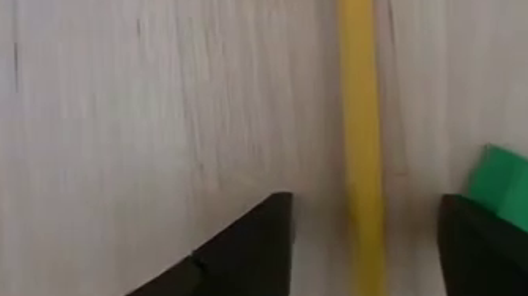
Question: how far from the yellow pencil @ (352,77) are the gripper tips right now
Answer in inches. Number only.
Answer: 1.2

